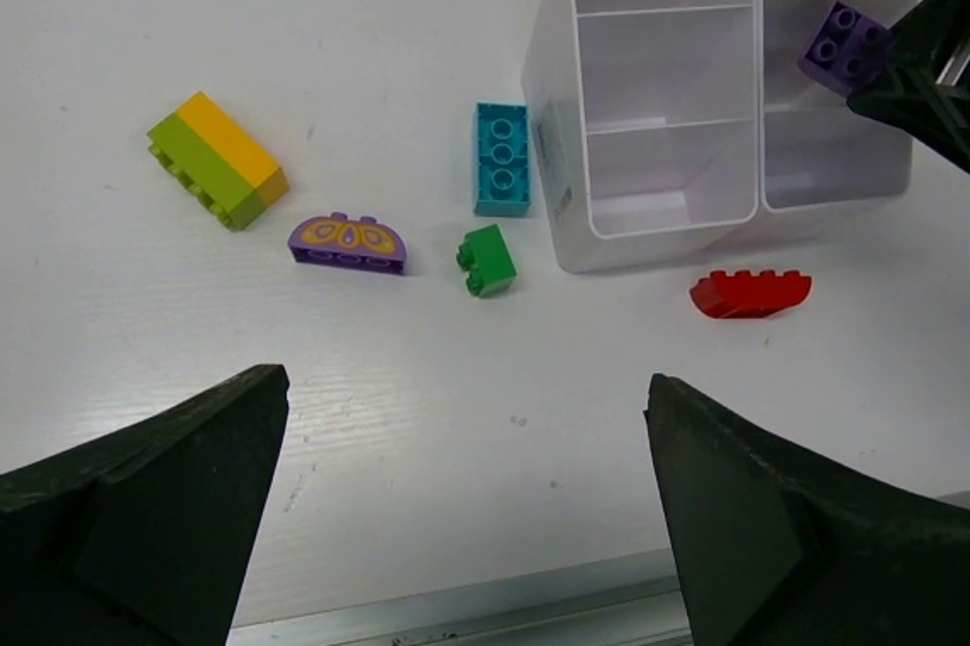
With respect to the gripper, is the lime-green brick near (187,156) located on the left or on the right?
left

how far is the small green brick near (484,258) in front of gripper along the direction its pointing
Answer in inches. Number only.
7

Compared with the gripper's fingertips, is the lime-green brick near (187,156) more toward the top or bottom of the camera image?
top

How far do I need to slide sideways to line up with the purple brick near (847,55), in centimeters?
right: 18

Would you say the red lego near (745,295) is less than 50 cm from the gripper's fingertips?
yes

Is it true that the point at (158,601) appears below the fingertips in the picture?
yes

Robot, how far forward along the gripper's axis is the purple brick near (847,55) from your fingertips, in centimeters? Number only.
22

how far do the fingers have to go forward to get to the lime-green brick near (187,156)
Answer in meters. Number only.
0.21

